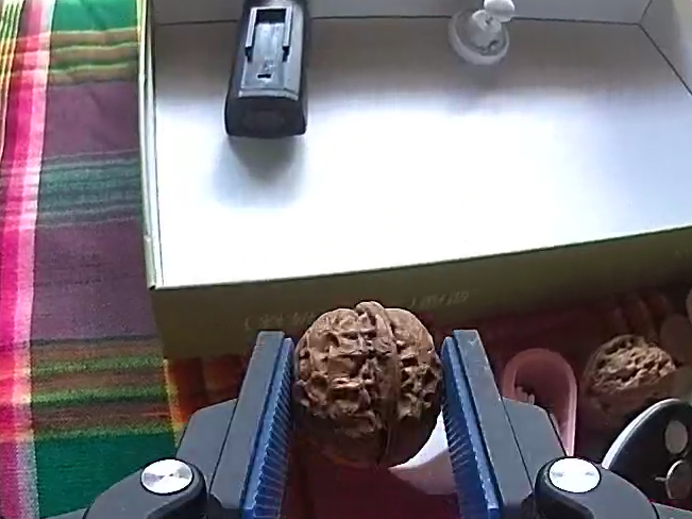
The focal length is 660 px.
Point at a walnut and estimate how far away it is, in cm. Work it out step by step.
Pixel: (369, 380)
Edges: (364, 466), (371, 302)
Size in pixels = √((371 - 364)² + (466 - 302)²) = 164 px
True size ≈ 2.9 cm
Depth = focal length · true size / size in pixels = 660 · 2.9 / 164 = 11.7 cm
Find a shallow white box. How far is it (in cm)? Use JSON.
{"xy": [623, 154], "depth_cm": 24.4}
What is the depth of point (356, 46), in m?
0.256
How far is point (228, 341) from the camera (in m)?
0.159
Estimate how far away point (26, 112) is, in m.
0.209
